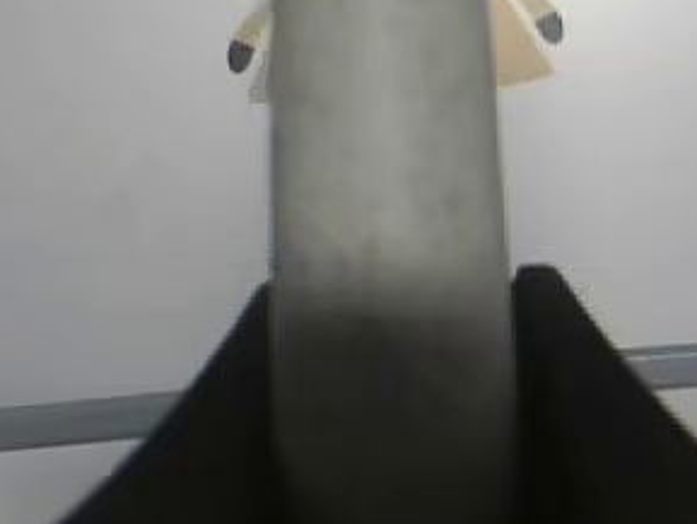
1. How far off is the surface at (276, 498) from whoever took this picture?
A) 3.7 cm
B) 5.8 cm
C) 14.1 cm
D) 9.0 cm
D) 9.0 cm
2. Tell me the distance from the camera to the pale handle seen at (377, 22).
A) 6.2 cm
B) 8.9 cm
B) 8.9 cm
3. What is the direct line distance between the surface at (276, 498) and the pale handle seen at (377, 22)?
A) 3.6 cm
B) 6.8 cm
A) 3.6 cm
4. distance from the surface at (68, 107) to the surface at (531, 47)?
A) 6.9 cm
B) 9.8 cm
B) 9.8 cm
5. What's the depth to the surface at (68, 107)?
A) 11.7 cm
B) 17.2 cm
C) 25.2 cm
C) 25.2 cm
